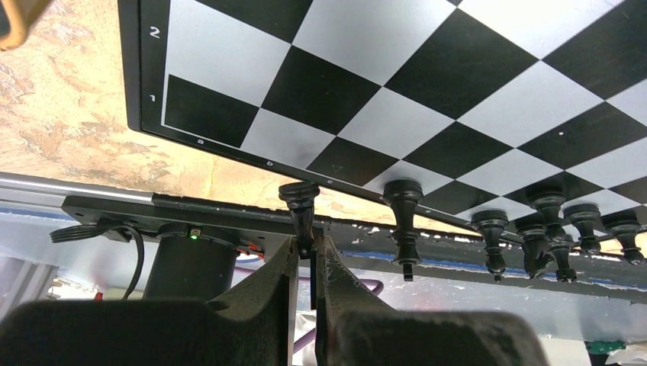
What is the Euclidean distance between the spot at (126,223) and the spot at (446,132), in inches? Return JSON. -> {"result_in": 10.3}
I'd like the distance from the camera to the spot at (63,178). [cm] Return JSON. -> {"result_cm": 22.5}
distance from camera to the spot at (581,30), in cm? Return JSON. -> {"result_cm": 8.3}
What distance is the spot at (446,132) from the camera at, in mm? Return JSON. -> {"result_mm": 123}
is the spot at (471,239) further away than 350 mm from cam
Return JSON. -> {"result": false}
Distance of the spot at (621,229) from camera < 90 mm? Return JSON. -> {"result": false}
